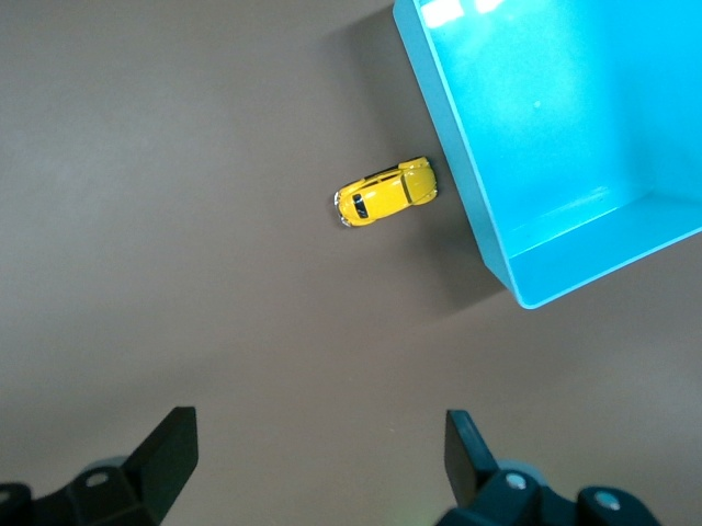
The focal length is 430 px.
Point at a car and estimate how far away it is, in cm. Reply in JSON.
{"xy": [384, 192], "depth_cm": 43.8}
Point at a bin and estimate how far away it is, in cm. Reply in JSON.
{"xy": [466, 164], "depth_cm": 38.4}
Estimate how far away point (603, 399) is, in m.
0.585
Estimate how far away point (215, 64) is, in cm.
41.5
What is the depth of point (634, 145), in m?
0.488
